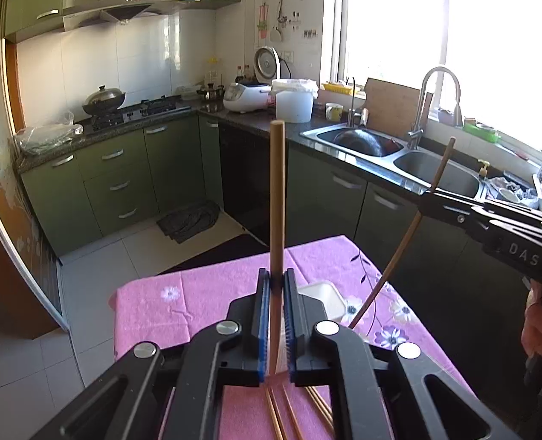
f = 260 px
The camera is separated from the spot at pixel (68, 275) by 1.4 m.
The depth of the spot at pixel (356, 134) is 1.1 m.
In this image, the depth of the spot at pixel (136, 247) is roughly 1.7 m.
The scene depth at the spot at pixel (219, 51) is 1.9 m.
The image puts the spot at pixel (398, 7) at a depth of 1.0 m.
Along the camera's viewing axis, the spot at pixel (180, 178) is 1.8 m out.
